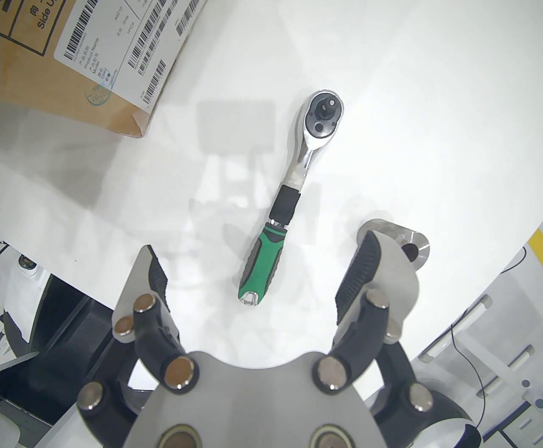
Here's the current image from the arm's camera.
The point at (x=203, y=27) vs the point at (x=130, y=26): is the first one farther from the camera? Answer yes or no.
Yes
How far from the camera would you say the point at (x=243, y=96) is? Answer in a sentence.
Looking through the camera, the point at (x=243, y=96) is about 174 millimetres away.
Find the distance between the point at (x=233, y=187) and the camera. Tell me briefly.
The depth of the point at (x=233, y=187) is 195 millimetres.
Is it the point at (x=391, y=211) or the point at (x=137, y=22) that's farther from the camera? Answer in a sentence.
Of the two, the point at (x=391, y=211) and the point at (x=137, y=22), the farther is the point at (x=391, y=211).
